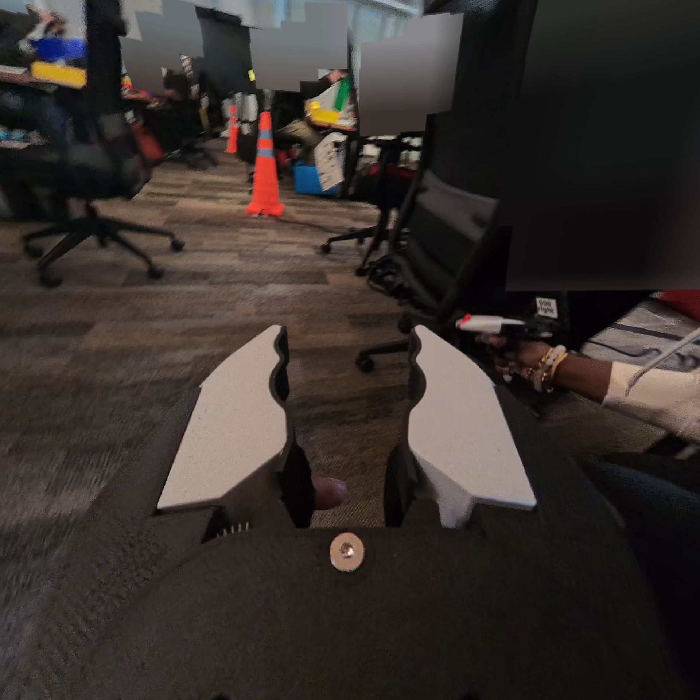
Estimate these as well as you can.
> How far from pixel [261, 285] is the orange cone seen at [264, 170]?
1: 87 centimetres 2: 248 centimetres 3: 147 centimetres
3
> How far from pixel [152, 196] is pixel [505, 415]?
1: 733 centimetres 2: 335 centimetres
2
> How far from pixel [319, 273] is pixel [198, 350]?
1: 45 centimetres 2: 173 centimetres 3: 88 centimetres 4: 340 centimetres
3
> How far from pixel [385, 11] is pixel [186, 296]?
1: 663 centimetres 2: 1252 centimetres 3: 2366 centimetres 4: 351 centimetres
1
